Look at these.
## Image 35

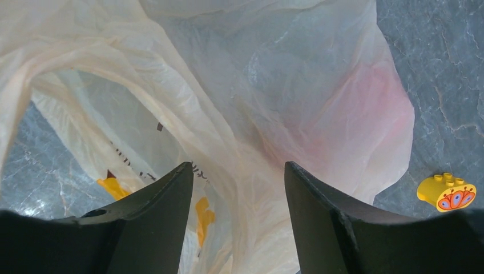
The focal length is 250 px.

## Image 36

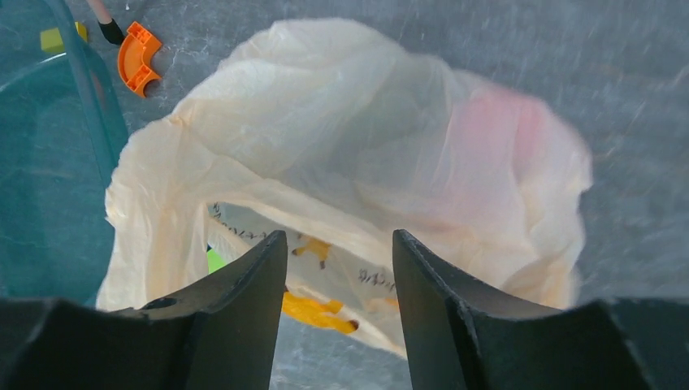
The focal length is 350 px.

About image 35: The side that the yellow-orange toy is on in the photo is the right.
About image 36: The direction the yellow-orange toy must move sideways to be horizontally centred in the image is right.
